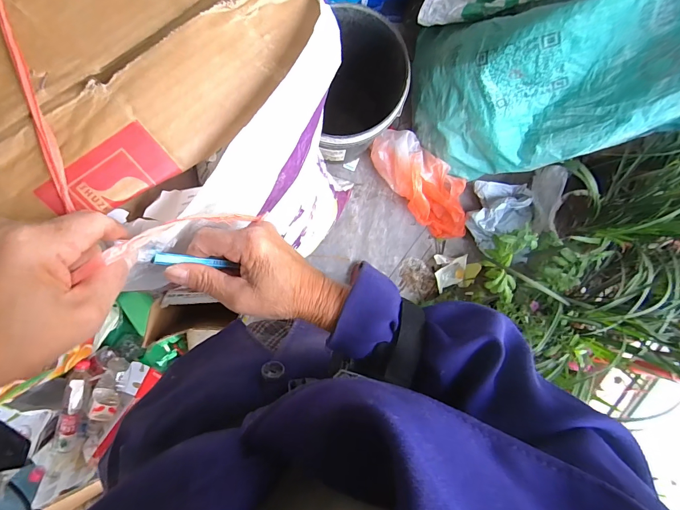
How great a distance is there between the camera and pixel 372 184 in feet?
3.807

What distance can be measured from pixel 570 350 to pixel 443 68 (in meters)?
0.801

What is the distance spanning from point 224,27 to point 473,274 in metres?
1.080

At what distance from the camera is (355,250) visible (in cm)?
126.6

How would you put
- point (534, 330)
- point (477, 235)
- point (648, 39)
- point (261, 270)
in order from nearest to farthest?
point (261, 270)
point (648, 39)
point (534, 330)
point (477, 235)

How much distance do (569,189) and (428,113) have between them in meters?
0.444

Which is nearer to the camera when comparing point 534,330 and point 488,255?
point 534,330

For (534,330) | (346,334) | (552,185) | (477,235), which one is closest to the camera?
(346,334)

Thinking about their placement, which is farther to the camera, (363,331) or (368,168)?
(368,168)

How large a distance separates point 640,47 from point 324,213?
2.568 ft

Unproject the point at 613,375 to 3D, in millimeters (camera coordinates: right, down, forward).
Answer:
(940, 412, 1260)

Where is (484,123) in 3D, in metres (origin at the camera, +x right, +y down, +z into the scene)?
(0.375, -0.342, 0.917)

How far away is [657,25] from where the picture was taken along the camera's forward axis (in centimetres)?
67.7

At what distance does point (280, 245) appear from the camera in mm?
265

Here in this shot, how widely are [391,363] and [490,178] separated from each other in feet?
3.300

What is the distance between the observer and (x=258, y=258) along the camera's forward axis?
252 mm

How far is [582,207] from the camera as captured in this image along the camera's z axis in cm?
96.9

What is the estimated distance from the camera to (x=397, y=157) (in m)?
1.046

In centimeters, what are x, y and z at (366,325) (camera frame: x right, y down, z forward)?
(2.1, 5.5, 27.7)

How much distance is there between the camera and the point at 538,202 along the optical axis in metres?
1.057

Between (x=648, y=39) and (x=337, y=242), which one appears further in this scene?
(x=337, y=242)

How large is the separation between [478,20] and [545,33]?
189 millimetres

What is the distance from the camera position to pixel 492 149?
0.957 m
